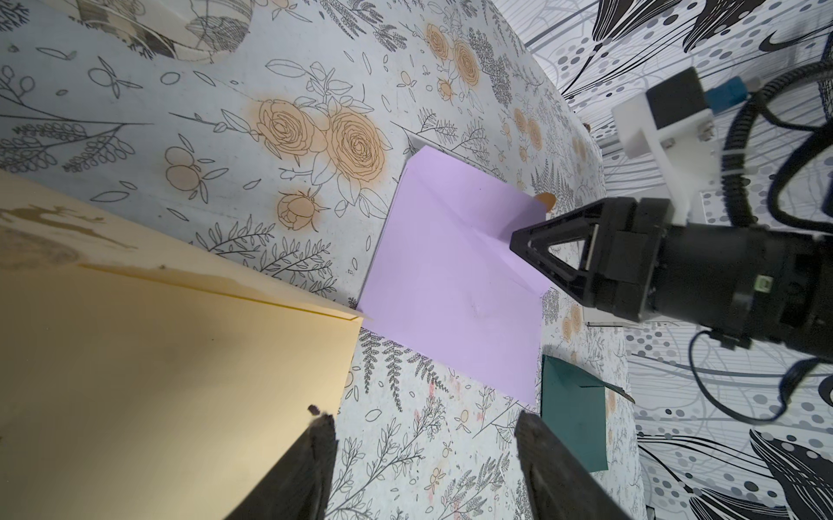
<question>Relative to the TCP, is the green envelope off to the right? Write 1 for yes and 0 for no.</question>
<answer>1</answer>
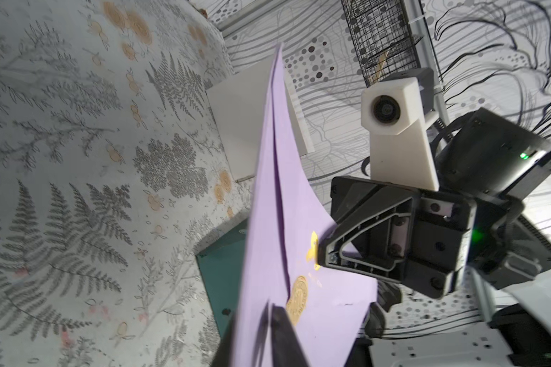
<question>Relative to the TCP, is the purple envelope off to the right? Write 1 for yes and 0 for no.</question>
<answer>1</answer>
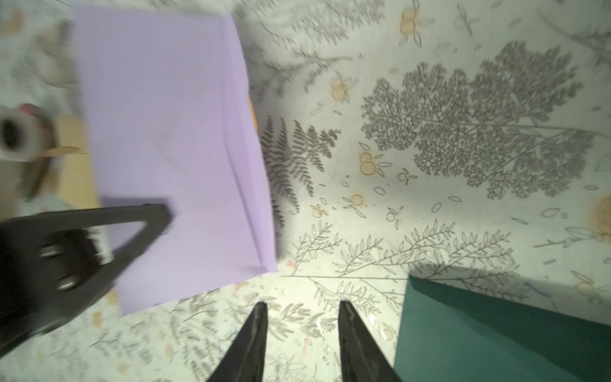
<question>Relative to the TCP, is the purple envelope off to the right? Write 1 for yes and 0 for no.</question>
<answer>0</answer>
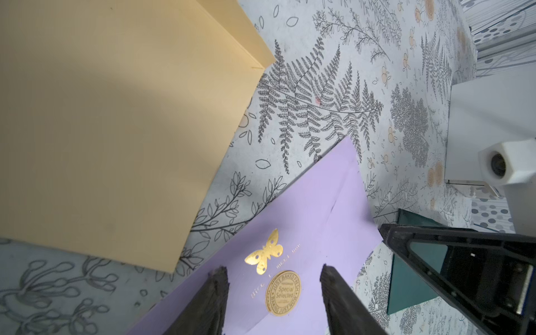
<question>Relative to the TCP, is the purple envelope off to the right? Write 1 for yes and 0 for no.</question>
<answer>1</answer>
